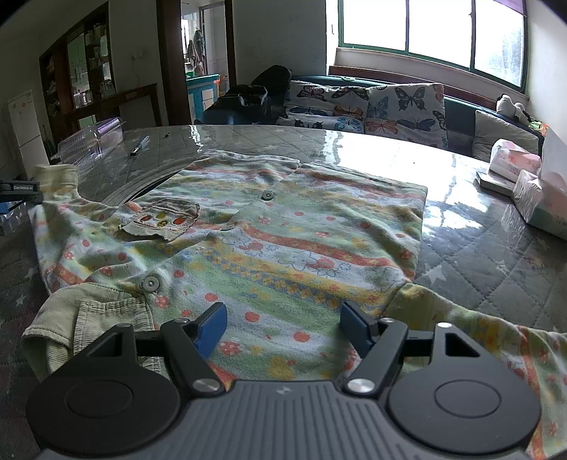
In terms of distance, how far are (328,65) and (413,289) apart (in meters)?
2.16

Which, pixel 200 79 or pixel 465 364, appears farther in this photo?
pixel 200 79

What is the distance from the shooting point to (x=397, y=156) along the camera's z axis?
392 millimetres

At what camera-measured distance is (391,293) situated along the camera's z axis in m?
0.16

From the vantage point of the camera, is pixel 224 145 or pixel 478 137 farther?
pixel 478 137

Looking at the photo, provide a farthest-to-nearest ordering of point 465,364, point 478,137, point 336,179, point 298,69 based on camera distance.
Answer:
point 298,69 → point 478,137 → point 336,179 → point 465,364

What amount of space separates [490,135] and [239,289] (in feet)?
6.54

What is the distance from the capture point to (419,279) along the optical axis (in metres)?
0.19

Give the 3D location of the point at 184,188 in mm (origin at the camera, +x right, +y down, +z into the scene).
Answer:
(-125, -73, 317)

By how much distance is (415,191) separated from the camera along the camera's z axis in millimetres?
273

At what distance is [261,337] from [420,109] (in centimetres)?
182.4

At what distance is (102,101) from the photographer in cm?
189.0

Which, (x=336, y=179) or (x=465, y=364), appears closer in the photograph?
(x=465, y=364)

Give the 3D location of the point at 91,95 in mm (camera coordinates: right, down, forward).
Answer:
(-2150, -1695, 2010)

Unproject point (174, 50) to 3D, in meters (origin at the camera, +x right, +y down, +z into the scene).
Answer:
(-1.071, -1.932, 1.914)

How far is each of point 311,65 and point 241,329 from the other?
2101 millimetres

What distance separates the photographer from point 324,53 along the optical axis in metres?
1.59

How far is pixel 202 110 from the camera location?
9.971 feet

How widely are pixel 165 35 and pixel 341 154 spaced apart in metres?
2.63

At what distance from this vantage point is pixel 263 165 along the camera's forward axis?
34.9cm

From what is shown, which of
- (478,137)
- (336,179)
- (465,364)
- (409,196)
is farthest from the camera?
(478,137)

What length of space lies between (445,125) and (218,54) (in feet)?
11.96

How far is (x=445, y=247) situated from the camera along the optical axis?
21.4 centimetres
